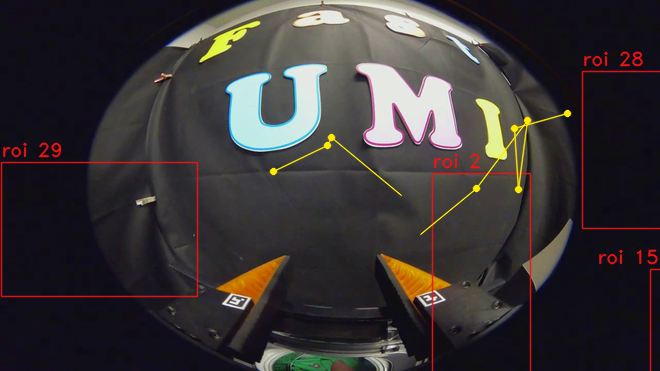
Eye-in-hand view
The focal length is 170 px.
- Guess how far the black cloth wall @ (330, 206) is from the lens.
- Its depth is about 464 millimeters.
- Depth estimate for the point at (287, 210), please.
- About 465 millimeters.
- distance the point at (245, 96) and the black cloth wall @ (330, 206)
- ~462 millimeters
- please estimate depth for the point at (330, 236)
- Around 486 millimeters.
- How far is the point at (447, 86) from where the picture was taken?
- Around 376 millimeters.
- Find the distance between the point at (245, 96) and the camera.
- I'd say 380 millimeters.
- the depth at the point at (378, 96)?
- That's 393 millimeters.
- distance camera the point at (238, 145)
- Depth: 415 millimeters.
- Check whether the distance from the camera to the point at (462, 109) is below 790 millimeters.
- yep
